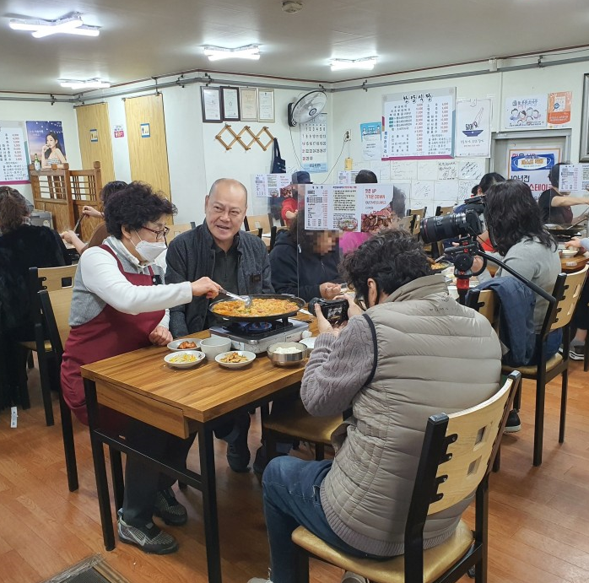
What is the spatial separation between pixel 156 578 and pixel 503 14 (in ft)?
14.6

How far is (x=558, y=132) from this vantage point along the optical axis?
580 centimetres

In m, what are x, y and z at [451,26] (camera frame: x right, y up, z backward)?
(1.30, 2.20, -4.63)

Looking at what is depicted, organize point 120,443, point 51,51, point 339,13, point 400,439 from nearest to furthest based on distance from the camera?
point 400,439 → point 120,443 → point 339,13 → point 51,51

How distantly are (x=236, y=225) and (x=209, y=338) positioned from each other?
62cm

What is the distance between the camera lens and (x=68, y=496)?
2463mm

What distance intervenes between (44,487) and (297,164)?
5.72m

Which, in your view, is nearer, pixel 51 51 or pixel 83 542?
pixel 83 542

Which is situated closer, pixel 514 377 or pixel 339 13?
pixel 514 377

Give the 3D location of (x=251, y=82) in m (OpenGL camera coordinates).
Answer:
(-0.53, 2.54, -6.78)

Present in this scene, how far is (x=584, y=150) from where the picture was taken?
563cm

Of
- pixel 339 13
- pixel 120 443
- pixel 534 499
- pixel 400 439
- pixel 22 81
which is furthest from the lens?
pixel 22 81

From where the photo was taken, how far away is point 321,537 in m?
1.41

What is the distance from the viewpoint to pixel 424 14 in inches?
167

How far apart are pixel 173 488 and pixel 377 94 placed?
6.02 metres

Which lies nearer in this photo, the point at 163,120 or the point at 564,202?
the point at 564,202

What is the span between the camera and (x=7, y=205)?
3184mm

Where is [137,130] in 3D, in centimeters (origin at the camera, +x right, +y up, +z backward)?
(-204, 209, -722)

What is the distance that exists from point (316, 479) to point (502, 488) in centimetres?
134

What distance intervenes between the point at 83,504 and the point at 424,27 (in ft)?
14.2

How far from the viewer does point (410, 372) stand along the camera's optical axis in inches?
49.6

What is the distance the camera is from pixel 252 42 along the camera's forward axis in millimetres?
5010

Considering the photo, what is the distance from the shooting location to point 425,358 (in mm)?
1270
